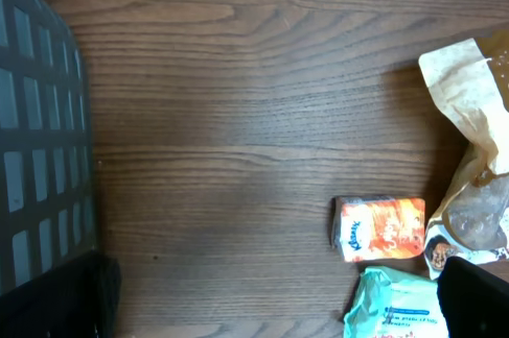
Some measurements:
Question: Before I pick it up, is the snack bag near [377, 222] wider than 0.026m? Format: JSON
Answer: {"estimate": true}

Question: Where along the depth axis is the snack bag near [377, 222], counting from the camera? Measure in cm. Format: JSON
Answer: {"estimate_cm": 29.0}

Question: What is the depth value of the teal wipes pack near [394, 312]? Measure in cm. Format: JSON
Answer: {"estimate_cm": 29.4}

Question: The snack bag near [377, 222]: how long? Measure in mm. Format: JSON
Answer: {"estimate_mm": 79}

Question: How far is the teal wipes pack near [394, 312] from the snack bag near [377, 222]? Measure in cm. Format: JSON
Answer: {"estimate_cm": 8.1}

